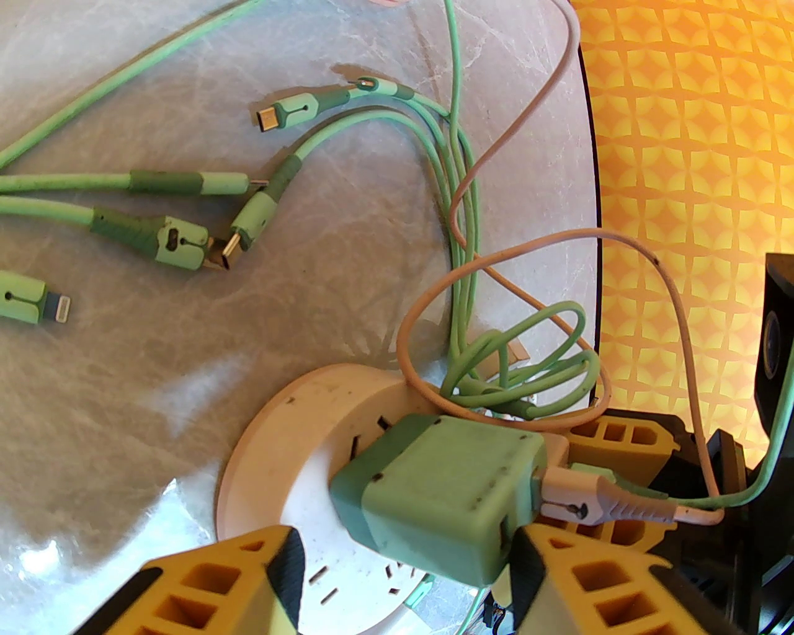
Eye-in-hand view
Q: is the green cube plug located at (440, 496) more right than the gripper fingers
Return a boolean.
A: true
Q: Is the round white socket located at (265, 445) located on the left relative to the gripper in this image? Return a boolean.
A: true
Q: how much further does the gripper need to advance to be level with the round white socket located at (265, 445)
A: 21 mm.
